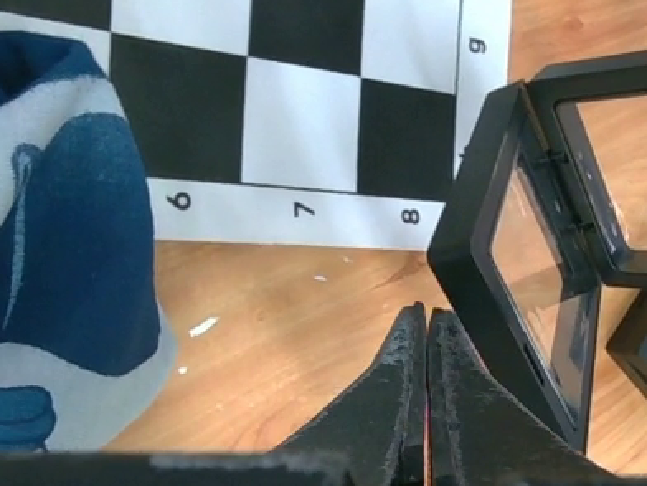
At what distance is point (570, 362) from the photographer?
0.168 m

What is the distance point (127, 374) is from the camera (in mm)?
160

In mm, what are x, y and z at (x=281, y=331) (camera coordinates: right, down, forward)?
(-12, 27, 222)

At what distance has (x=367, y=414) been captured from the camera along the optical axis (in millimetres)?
91

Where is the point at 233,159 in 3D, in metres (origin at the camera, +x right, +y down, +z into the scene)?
(-0.025, -0.024, 0.212)

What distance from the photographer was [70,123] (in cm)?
16.4

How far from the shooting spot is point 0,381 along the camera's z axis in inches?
5.54

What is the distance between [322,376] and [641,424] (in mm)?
152

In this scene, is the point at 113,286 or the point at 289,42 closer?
the point at 113,286

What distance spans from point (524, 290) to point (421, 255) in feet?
0.294

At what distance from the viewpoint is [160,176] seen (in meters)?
0.204

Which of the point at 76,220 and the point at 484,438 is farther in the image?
the point at 76,220

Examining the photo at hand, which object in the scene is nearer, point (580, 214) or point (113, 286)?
point (113, 286)

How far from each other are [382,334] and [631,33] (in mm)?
163

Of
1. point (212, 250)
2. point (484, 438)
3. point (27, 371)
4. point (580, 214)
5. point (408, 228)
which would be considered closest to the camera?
point (484, 438)

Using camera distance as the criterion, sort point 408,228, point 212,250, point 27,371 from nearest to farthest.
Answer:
point 27,371
point 212,250
point 408,228

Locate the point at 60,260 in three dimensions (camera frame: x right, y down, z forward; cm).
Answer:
(-5.4, 0.4, 15.8)

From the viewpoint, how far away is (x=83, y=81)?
0.532ft

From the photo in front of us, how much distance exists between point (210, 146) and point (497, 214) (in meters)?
0.094

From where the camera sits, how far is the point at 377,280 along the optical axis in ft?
0.770

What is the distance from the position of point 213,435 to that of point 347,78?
115 mm

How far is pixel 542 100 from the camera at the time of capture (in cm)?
17.1
